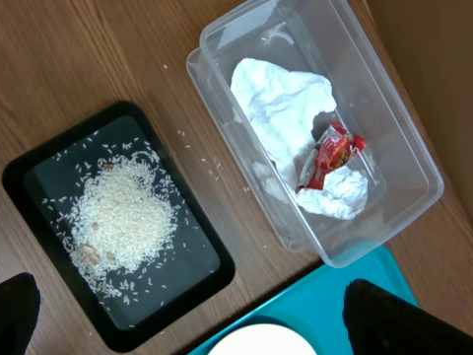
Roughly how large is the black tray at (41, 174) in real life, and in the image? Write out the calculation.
Physical size ≈ 28.7 cm
Edge pixels: (62, 133), (180, 316)
Apparent size = √((180 - 62)² + (316 - 133)²) = 218 px
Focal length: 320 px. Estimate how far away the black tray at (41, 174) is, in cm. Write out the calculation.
Depth = focal length · physical size / apparent size = 320 · 28.7 / 218 = 42.1 cm
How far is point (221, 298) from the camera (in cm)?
44.6
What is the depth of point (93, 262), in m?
0.42
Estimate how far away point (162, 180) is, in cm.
43.5
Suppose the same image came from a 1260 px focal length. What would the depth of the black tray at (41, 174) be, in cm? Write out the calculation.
Depth = focal length · physical size / apparent size = 1260 · 28.7 / 218 = 165.9 cm
